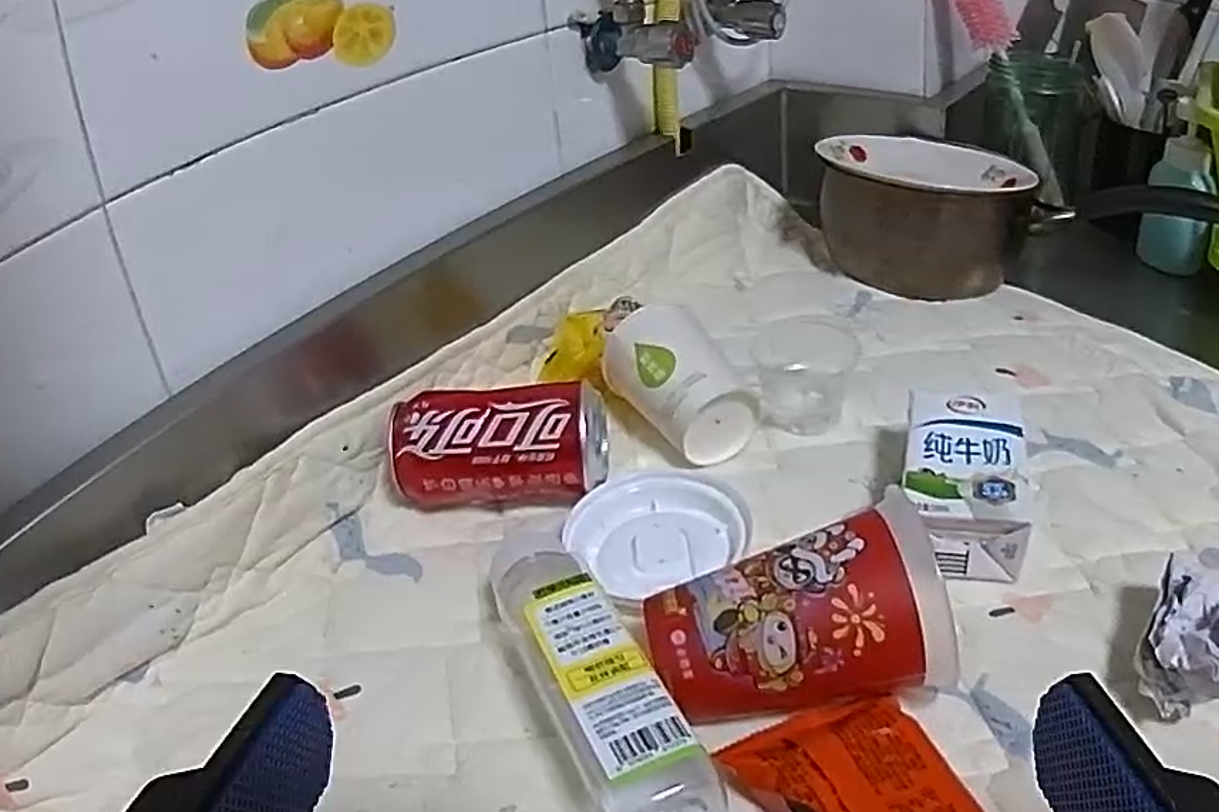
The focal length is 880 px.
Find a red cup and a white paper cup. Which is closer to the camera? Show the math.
Red cup: pixel (797, 619), depth: about 32.5 cm
White paper cup: pixel (682, 381), depth: about 48.1 cm
Depths: 32.5 < 48.1
Closer to the camera: red cup
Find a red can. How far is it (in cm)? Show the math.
Position in the image: (497, 450)
Endpoints: (387, 453), (607, 441)
Apparent size = sqrt((607 - 387)^2 + (453 - 441)^2) = 220 px
Actual size: about 11.7 cm
Depth = focal length * actual size / apparent size = 880 * 11.7 / 220 = 46.8 cm
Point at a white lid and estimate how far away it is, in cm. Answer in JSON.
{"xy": [659, 531], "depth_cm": 45.6}
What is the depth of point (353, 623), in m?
0.410
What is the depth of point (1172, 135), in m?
0.680
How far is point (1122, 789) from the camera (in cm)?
8.5
